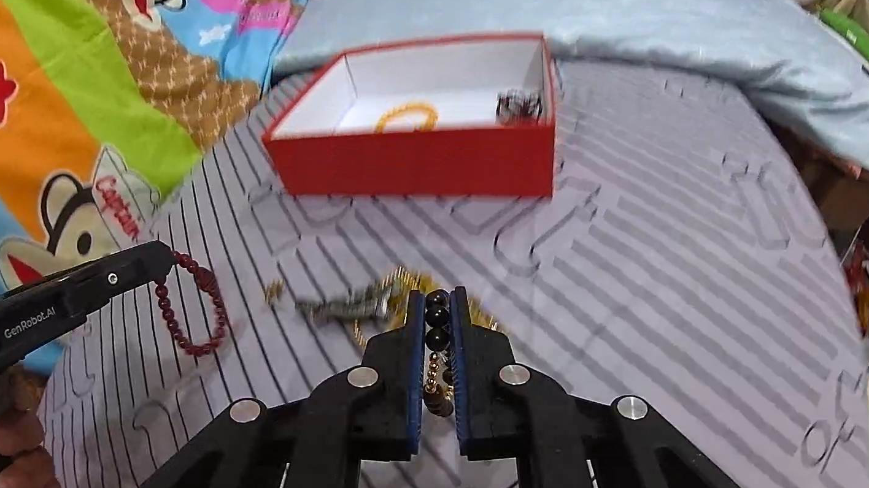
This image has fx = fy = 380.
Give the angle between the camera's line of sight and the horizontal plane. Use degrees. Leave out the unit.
49

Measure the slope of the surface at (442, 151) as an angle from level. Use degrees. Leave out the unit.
88

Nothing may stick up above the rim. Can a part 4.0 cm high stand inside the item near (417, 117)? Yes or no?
Yes

